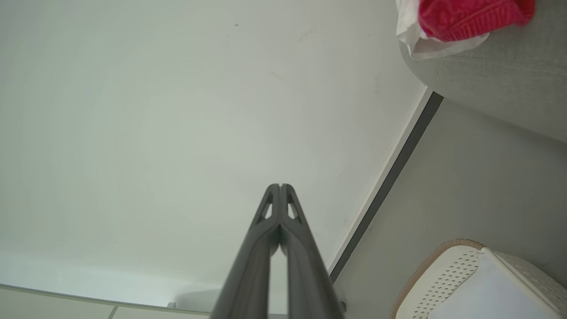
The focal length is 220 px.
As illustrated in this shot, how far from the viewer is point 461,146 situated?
536mm

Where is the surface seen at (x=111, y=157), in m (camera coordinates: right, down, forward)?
(-0.520, -0.058, 0.650)

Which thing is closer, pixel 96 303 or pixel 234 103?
pixel 234 103

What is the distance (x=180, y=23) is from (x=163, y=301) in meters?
1.193

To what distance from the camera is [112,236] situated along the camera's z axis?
2.688ft

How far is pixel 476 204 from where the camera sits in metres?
0.475

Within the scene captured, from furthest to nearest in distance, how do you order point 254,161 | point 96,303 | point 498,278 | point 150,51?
point 96,303 → point 254,161 → point 150,51 → point 498,278

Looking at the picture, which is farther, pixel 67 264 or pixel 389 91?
pixel 67 264

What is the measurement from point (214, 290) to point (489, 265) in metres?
1.039

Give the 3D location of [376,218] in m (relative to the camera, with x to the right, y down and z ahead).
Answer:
(0.361, 0.160, 0.818)

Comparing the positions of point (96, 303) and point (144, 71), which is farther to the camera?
point (96, 303)

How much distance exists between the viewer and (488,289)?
1.204ft

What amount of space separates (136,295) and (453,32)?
1.387 meters

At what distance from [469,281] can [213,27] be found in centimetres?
77.8

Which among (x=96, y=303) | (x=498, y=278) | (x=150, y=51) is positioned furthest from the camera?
(x=96, y=303)

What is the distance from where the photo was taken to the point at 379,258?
763mm

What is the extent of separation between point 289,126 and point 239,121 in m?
0.141

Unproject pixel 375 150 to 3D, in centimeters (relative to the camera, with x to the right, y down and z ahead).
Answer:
(30.0, -8.2, 68.6)

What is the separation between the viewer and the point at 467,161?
1.685 ft

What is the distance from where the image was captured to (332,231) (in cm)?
86.7

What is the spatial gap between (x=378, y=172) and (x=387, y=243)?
252 mm

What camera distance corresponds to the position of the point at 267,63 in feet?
1.778

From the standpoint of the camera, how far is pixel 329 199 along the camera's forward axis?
77.8cm
